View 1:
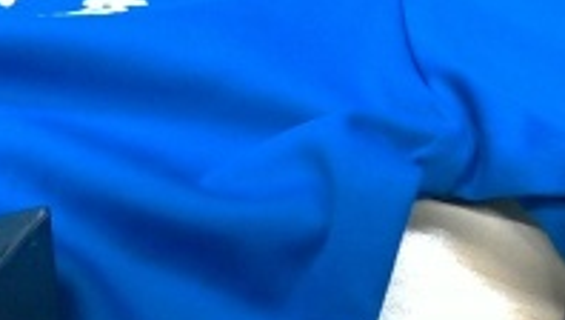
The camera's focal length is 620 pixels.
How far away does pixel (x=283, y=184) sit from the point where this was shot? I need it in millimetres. 95 millimeters.
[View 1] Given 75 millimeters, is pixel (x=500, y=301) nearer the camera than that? No.
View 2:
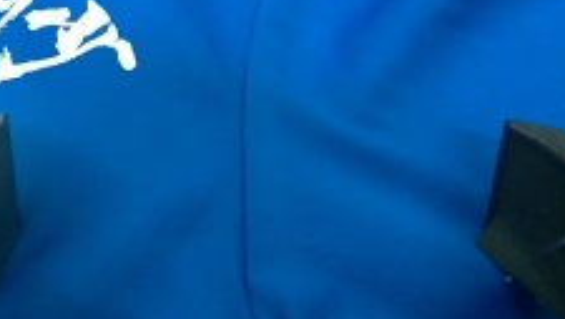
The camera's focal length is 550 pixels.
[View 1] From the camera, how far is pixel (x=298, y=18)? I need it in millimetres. 117 millimeters.
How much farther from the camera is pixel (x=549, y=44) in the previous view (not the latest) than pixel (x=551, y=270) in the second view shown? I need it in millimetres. 23 millimeters.
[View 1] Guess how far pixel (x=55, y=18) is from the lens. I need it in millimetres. 115 millimeters.
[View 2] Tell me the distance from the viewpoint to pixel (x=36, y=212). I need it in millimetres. 91 millimeters.
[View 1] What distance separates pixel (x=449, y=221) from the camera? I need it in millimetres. 103 millimeters.
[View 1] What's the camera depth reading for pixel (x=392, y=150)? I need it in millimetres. 97 millimeters.
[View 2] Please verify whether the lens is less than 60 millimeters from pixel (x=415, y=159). No.
